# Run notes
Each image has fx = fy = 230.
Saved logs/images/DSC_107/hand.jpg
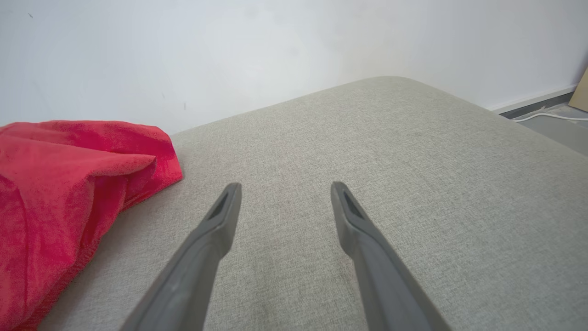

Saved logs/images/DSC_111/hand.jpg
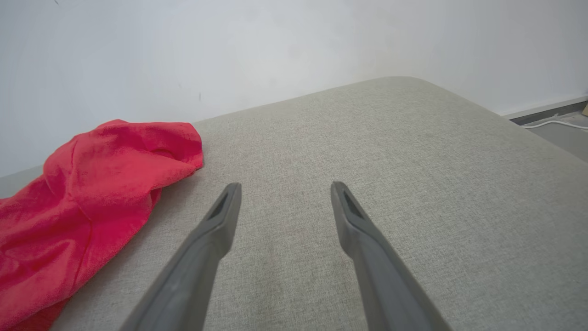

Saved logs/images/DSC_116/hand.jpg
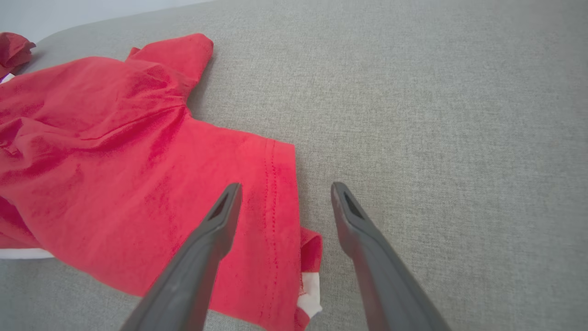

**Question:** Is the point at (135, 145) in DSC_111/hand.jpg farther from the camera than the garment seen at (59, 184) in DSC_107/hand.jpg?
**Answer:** yep

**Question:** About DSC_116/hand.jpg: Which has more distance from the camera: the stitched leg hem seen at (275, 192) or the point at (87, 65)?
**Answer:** the point at (87, 65)

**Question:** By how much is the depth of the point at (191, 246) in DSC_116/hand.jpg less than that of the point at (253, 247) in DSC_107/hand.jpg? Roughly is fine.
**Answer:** 93 mm

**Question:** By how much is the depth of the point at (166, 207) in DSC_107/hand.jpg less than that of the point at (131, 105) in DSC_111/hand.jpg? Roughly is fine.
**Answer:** 288 mm

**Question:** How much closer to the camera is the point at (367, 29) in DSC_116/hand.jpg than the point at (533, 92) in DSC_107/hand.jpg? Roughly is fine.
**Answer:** 465 mm

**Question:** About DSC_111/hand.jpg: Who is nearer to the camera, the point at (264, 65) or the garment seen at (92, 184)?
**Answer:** the garment seen at (92, 184)

